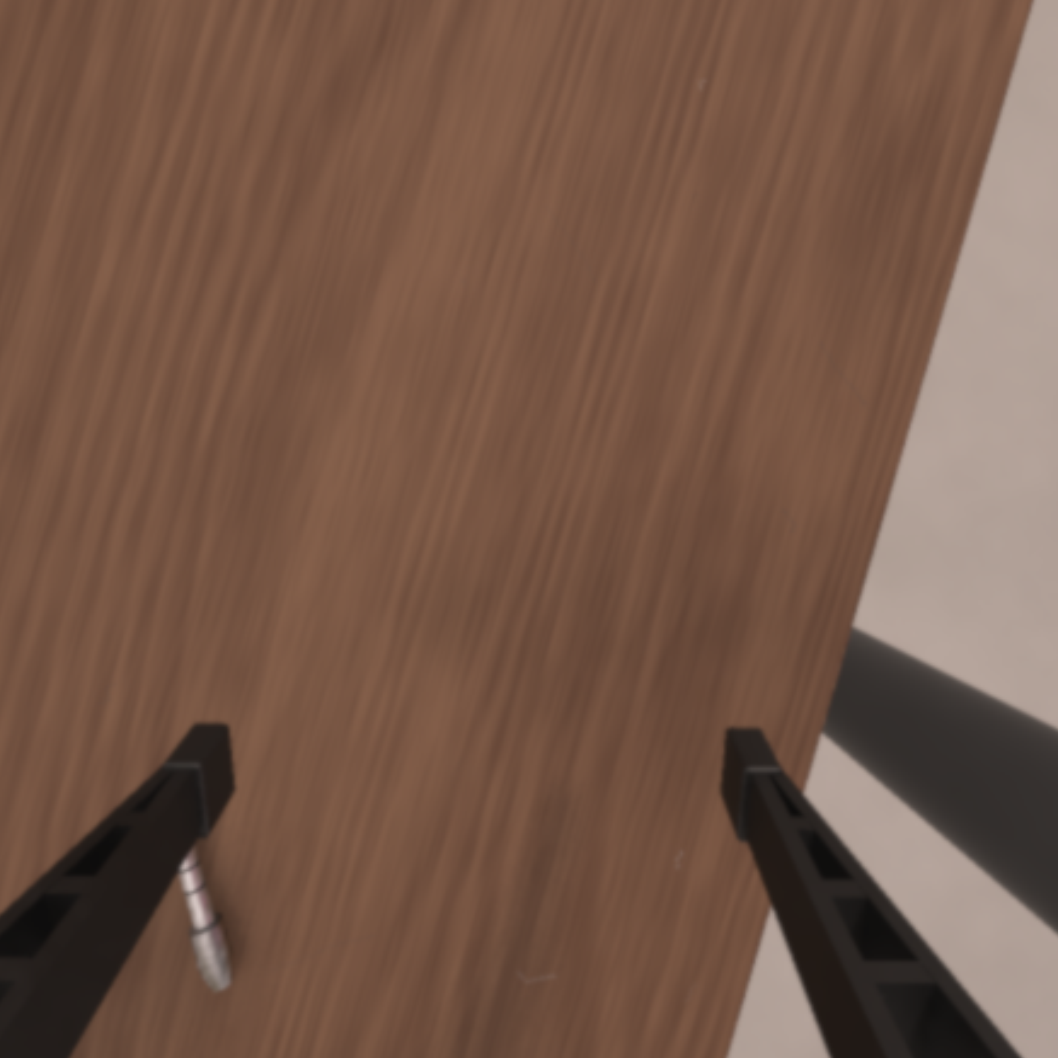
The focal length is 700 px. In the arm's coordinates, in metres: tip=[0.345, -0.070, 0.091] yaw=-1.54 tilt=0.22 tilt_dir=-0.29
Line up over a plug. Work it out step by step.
Plug: pixel (207, 928)
Where the gripper would land: (478, 643)
Gap right in the image ≈ -0.087 m
Gap up in the image ≈ -0.089 m
Image right, in the arm's axes = (cos(yaw), sin(yaw)) = (cos(-1.54), sin(-1.54)) = (0.031, -1.000)
Image up, in the arm's axes = (-sin(yaw), cos(yaw)) = (1.000, 0.031)
Move = gap right × image right + gap up × image up = -0.087 × (0.031, -1.000) + (-0.089) × (1.000, 0.031) = (-0.092, 0.084) m
Goal = tip + move = (0.345, -0.070) + (-0.092, 0.084) = (0.253, 0.014) m
Distance to move = √((-0.092)² + 0.084²) = 0.125 m
Lined up to begin with (within 0.02 m)? 0.125 ≥ 0.02, so no
